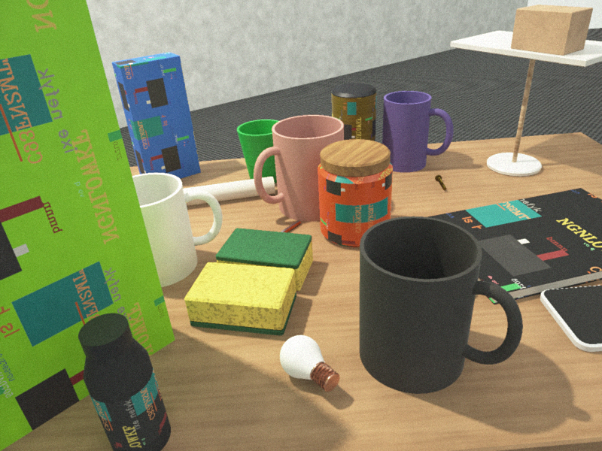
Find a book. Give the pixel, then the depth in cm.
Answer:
(537, 241), 52.4 cm

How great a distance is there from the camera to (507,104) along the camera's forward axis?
2.913 m

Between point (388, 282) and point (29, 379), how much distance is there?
0.271 metres

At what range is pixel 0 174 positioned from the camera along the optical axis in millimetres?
292

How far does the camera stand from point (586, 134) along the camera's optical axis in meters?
2.434

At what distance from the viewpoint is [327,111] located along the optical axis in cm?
300.6

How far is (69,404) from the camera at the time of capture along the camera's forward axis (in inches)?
15.01

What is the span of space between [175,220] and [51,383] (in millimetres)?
190

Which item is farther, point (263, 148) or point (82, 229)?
point (263, 148)

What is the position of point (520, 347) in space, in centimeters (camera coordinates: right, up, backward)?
(18.8, -10.5, -41.0)

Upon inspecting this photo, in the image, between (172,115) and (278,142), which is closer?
(278,142)

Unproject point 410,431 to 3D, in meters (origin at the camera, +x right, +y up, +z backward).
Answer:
(0.080, -0.150, -0.347)

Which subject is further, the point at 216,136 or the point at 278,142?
the point at 216,136

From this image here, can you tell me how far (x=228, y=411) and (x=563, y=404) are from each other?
0.834 feet

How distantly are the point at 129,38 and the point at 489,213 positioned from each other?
2757 mm

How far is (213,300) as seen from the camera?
434mm

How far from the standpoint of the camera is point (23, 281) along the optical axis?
324mm

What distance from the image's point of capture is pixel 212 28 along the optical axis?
10.011 feet
